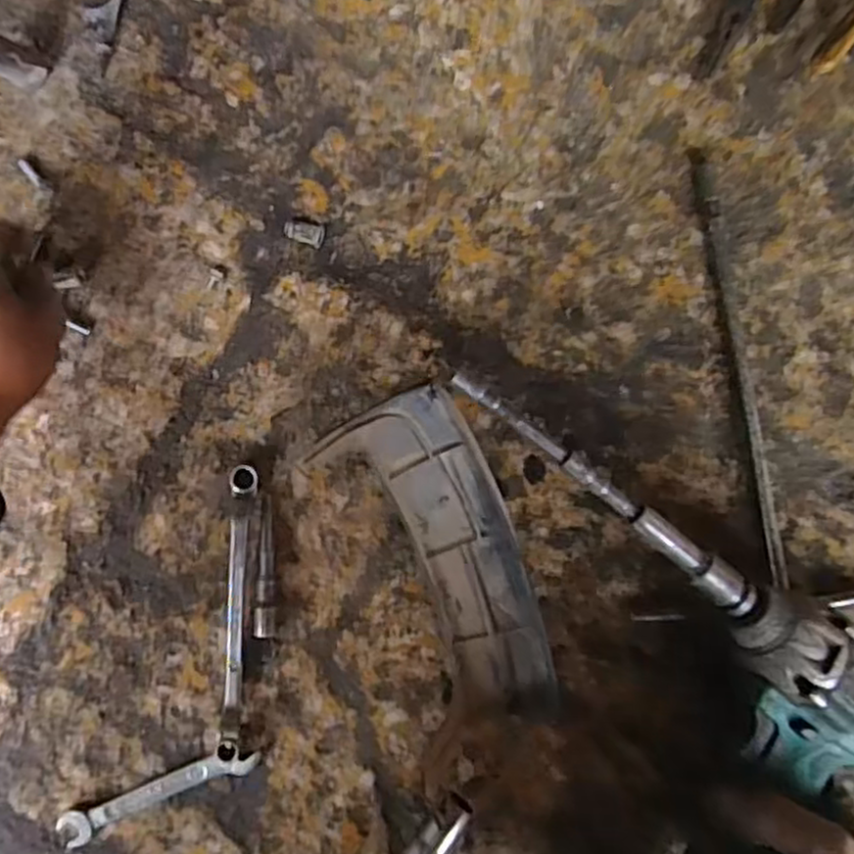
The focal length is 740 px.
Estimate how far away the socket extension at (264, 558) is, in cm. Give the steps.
Edges: (264, 494), (264, 640)
True size parallel to the image plane: about 8.7 cm
Size in pixels = 640 - 494 = 146 px
Distance from the camera = focal length * true size / size in pixels = 740 * 8.7 / 146 = 44.1 cm
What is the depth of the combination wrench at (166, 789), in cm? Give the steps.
Edges: (59, 839), (259, 751)
True size parallel to the image plane: about 12.6 cm
Size in pixels = sqrt((259 - 59)^2 + (839 - 751)^2) = 219 px
Distance from the camera = focal length * true size / size in pixels = 740 * 12.6 / 219 = 42.6 cm
